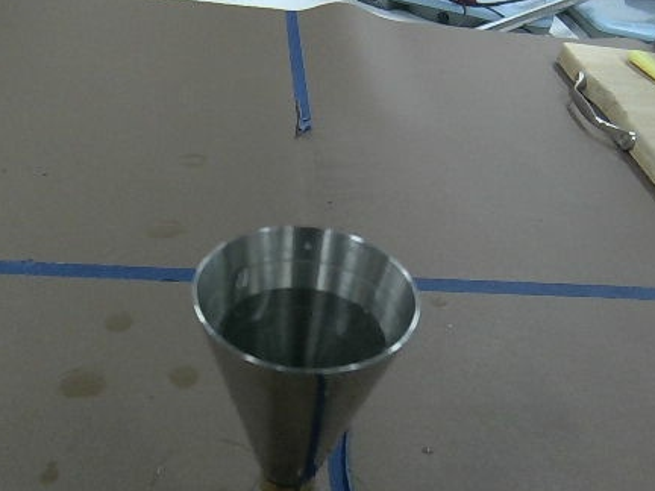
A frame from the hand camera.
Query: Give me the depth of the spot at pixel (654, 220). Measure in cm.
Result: Estimated at 42.8 cm.
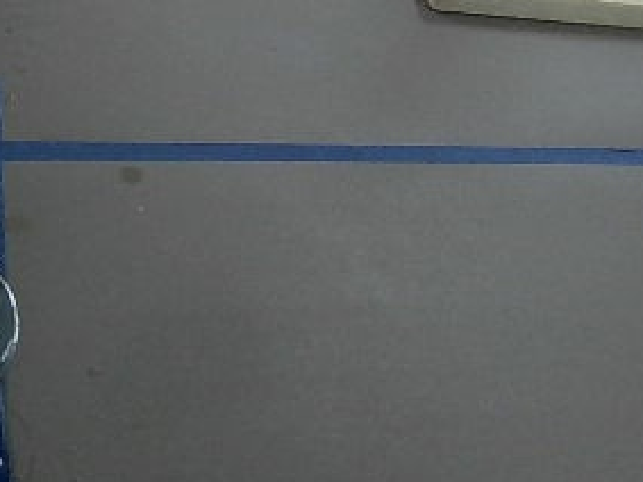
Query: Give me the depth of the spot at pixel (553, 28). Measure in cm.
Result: Estimated at 57.7 cm.
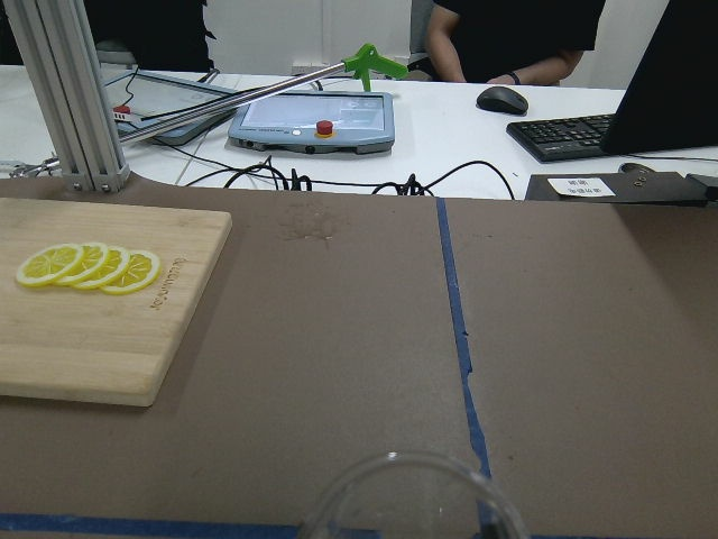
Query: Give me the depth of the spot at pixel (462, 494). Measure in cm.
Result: Estimated at 33.0 cm.
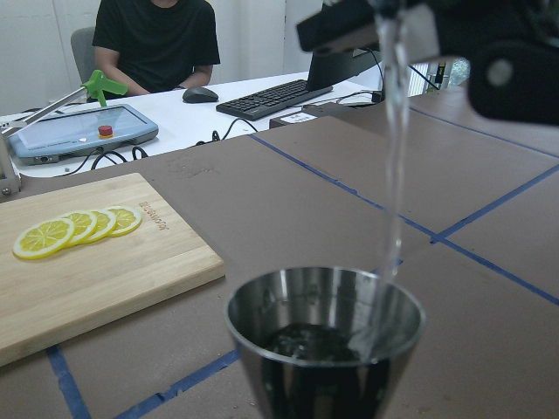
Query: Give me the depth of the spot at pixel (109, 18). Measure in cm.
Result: Estimated at 155.9 cm.
